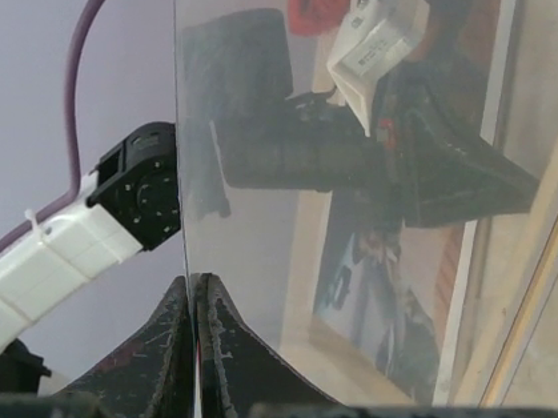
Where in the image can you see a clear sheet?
(341, 55)

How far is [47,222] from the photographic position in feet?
1.272

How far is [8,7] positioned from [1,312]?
0.524 metres

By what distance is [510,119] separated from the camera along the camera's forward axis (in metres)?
0.422

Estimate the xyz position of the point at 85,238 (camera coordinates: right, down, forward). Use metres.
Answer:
(-0.133, 0.021, 0.382)

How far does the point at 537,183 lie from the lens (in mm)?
394

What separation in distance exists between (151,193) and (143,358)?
29.6 centimetres

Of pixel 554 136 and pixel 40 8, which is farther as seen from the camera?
pixel 40 8

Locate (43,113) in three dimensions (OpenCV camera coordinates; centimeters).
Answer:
(-33.1, -13.4, 77.6)

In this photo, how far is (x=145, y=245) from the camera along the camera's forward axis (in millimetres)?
390

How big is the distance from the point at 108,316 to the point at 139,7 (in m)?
0.452

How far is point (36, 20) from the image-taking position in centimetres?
76.1

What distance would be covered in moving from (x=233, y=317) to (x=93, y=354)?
79.4 centimetres

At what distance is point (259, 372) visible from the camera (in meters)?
0.085

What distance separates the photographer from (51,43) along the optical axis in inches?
30.31

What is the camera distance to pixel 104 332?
834 millimetres

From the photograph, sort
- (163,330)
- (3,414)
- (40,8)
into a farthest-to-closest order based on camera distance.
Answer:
(40,8), (163,330), (3,414)

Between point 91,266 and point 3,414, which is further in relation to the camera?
point 91,266
